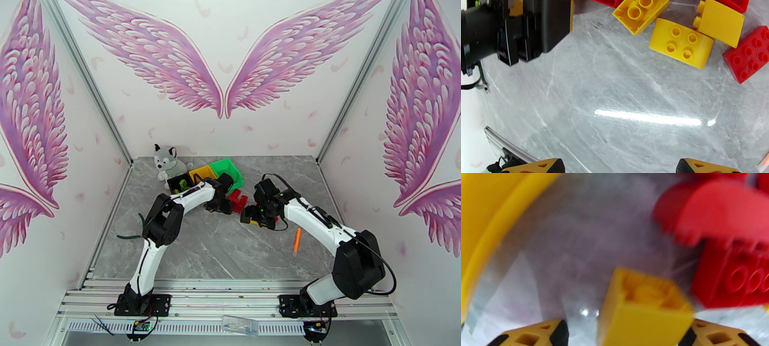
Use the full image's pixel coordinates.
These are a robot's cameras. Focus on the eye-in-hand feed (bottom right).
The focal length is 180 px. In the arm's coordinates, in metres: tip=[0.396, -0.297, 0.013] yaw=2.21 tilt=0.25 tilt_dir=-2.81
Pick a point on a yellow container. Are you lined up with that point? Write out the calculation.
Yellow container: pixel (507, 185)
Spot straight below the gripper: (628, 327)
Gap right in the image ~ -0.037 m
Gap up in the image ~ 0.074 m
Image right, in the arm's axes = (cos(yaw), sin(yaw)) = (cos(2.21), sin(2.21)) = (-0.597, 0.803)
Image up, in the arm's axes = (-sin(yaw), cos(yaw)) = (-0.803, -0.597)
Move = gap right * image right + gap up * image up = -0.037 * (-0.597, 0.803) + 0.074 * (-0.803, -0.597) = (-0.037, -0.074) m
Target = tip + move = (0.396, -0.297) + (-0.037, -0.074) = (0.359, -0.371) m
Distance to move = sqrt((-0.037)**2 + (-0.074)**2) = 0.083 m
Lined up (within 0.02 m)? 0.083 >= 0.02, so no
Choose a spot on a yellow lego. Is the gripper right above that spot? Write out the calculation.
Yellow lego: pixel (643, 319)
Spot straight below the gripper: (628, 327)
Gap right in the image ~ 0.002 m
Gap up in the image ~ 0.028 m
Image right, in the arm's axes = (cos(yaw), sin(yaw)) = (cos(2.21), sin(2.21)) = (-0.597, 0.803)
Image up, in the arm's axes = (-sin(yaw), cos(yaw)) = (-0.803, -0.597)
Move = gap right * image right + gap up * image up = 0.002 * (-0.597, 0.803) + 0.028 * (-0.803, -0.597) = (-0.024, -0.015) m
Target = tip + move = (0.396, -0.297) + (-0.024, -0.015) = (0.372, -0.312) m
Distance to move = sqrt((-0.024)**2 + (-0.015)**2) = 0.028 m
Lined up (within 0.02 m)? 0.028 >= 0.02, so no
